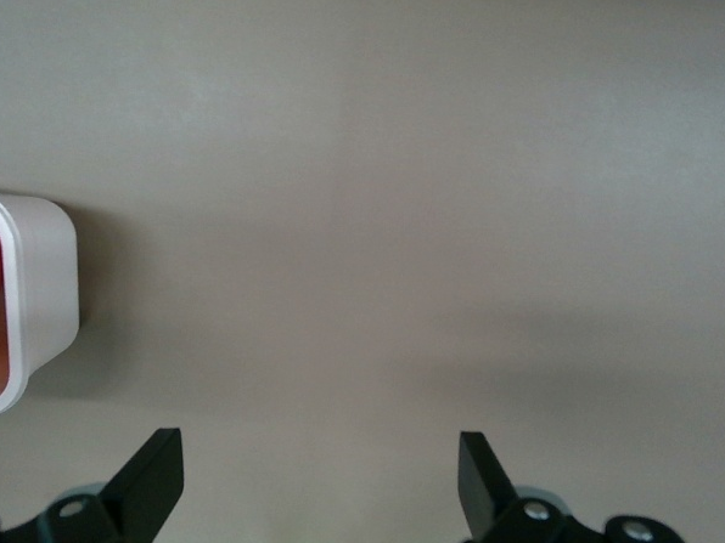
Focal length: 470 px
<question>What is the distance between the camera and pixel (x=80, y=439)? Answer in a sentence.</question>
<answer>From where the picture was taken, pixel (x=80, y=439) is about 62.4 cm away.</answer>
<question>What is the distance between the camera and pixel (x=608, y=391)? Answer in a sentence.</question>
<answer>From where the picture was taken, pixel (x=608, y=391) is about 59.9 cm away.</answer>
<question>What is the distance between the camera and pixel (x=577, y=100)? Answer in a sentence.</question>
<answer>From where the picture was taken, pixel (x=577, y=100) is about 53.0 cm away.</answer>
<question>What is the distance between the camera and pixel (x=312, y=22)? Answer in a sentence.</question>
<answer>From where the picture was taken, pixel (x=312, y=22) is about 51.8 cm away.</answer>
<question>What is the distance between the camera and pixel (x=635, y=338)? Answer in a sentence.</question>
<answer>From where the picture was taken, pixel (x=635, y=338) is about 58.4 cm away.</answer>
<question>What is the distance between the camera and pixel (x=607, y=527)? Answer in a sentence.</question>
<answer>From where the picture was taken, pixel (x=607, y=527) is about 9.9 cm away.</answer>
